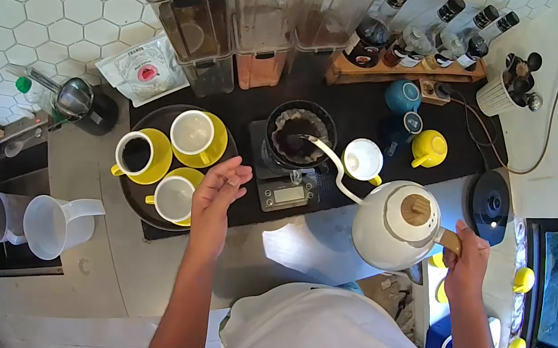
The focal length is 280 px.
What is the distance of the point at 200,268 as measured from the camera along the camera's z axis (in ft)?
1.138

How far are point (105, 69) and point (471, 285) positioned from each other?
2.257ft

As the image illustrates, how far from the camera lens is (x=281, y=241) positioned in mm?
593

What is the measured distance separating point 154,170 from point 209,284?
0.309 m

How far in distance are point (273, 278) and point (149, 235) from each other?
0.294m

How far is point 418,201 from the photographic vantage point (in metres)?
0.305

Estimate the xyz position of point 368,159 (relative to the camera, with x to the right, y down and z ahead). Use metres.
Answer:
(0.201, -0.033, 0.607)

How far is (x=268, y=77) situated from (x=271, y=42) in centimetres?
15.1

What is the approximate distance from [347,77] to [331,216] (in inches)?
13.16

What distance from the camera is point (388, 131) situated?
2.126ft

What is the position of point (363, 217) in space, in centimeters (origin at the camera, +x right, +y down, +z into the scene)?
(12.8, 6.5, 40.7)

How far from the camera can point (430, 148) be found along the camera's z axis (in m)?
0.611

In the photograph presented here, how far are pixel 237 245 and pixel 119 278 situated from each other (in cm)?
29.6

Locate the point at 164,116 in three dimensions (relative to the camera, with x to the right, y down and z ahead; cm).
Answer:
(-22.8, -11.7, 52.1)

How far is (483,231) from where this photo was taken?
2.085ft

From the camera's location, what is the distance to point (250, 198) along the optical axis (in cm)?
60.0

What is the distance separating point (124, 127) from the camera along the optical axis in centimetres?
59.5

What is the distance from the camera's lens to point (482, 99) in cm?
67.0
